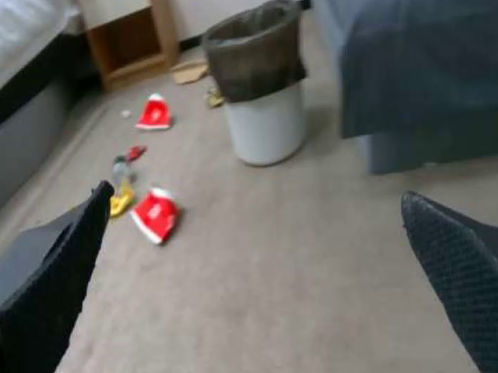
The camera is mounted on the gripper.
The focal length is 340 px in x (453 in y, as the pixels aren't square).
> width of the trash can? A rough figure will do.
Approximately 20 cm
> How far does the trash can lie from the point of view of this shot? A rough figure will do.
Approximately 76 cm
